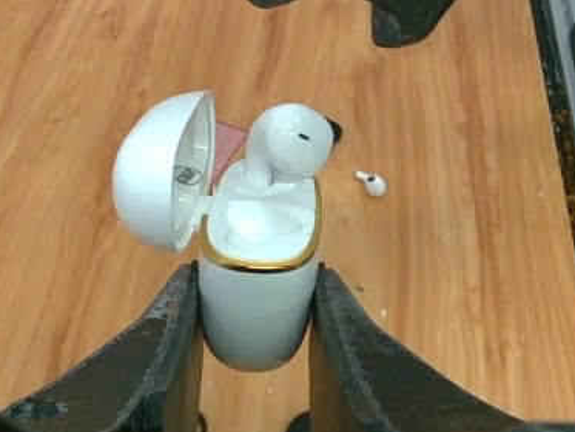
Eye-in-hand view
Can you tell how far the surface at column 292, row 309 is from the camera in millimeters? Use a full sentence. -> Measured from the camera, the surface at column 292, row 309 is 121 millimetres away.
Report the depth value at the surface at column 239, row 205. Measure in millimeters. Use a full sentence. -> The distance from the camera to the surface at column 239, row 205 is 122 millimetres.
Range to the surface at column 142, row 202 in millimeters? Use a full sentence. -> The camera is separated from the surface at column 142, row 202 by 115 millimetres.
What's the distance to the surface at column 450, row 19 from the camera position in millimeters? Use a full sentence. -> Relative to the camera, the surface at column 450, row 19 sits at a depth of 667 millimetres.
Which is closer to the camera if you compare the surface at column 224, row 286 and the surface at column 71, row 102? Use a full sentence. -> From the camera's viewpoint, the closer of the surface at column 224, row 286 and the surface at column 71, row 102 is the surface at column 224, row 286.
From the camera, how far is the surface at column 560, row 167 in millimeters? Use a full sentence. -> The distance between the lens and the surface at column 560, row 167 is 551 millimetres.
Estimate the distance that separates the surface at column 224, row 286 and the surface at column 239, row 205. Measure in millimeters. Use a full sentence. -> A straight line from the surface at column 224, row 286 to the surface at column 239, row 205 would be 15 millimetres long.
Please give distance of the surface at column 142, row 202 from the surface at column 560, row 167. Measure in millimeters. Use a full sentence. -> The actual distance between the surface at column 142, row 202 and the surface at column 560, row 167 is close to 503 millimetres.
